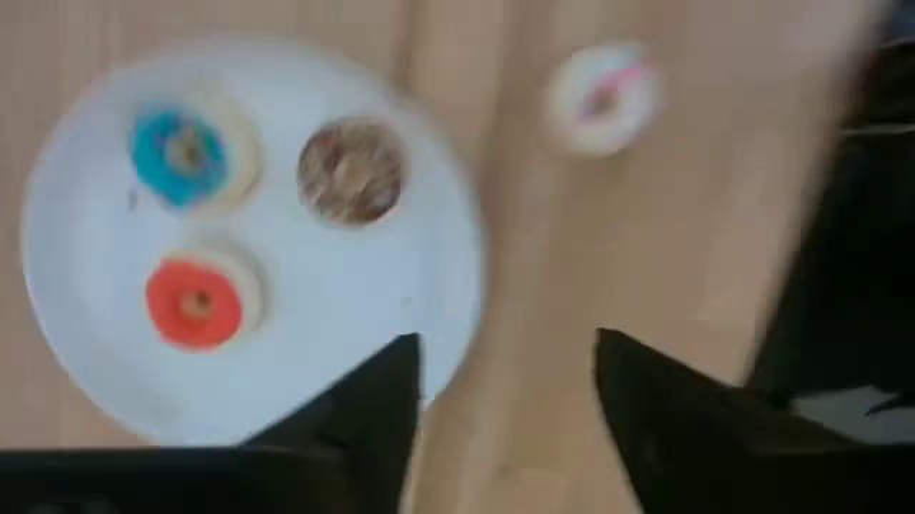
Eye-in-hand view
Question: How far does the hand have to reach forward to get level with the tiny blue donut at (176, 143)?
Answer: about 98 mm

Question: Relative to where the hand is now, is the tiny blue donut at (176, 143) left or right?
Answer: left

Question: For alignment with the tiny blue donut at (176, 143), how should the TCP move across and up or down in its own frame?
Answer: 128 mm to the left, 37 mm up

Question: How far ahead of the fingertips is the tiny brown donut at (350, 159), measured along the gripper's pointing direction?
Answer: about 112 mm

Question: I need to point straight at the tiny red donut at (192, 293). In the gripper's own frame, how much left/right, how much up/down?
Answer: 131 mm to the left, 28 mm down

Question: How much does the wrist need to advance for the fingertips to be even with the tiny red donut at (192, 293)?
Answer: about 92 mm

